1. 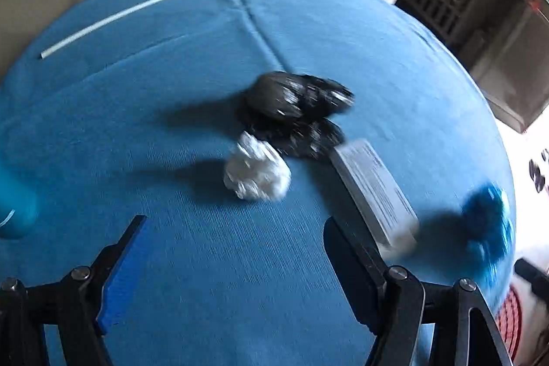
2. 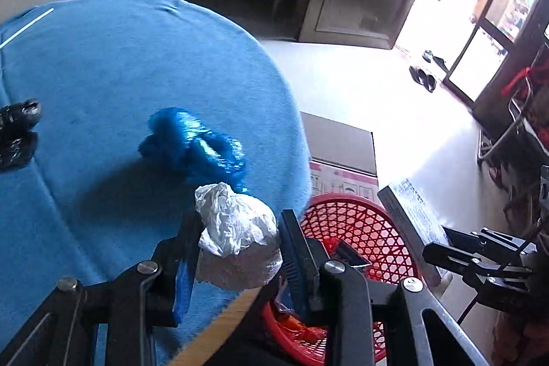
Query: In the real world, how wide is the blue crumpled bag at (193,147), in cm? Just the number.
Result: 5.5
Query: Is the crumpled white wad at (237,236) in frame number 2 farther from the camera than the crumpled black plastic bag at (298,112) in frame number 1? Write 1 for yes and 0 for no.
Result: 0
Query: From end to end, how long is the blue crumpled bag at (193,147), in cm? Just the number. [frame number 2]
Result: 10.8
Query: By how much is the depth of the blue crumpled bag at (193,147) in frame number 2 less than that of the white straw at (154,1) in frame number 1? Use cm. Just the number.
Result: 15.3
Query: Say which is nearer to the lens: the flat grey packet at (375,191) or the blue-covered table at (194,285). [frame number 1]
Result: blue-covered table
